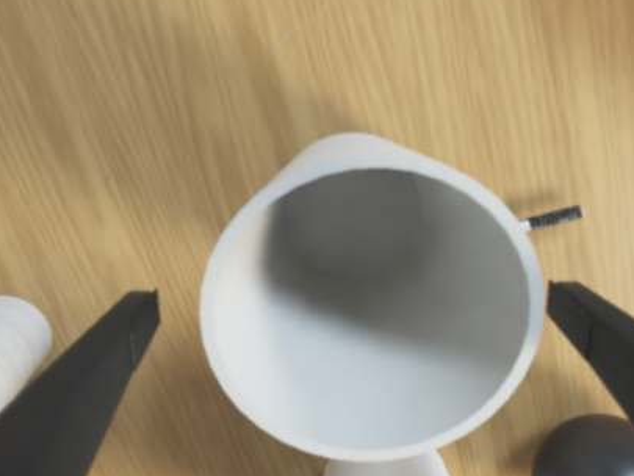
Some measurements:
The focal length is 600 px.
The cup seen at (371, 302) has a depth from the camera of 19.4 cm.
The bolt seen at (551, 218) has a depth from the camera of 19.7 cm.
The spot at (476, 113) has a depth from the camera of 19.3 cm.
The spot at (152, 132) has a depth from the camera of 19.5 cm.
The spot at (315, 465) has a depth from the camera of 24.2 cm.
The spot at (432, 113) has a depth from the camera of 19.3 cm.
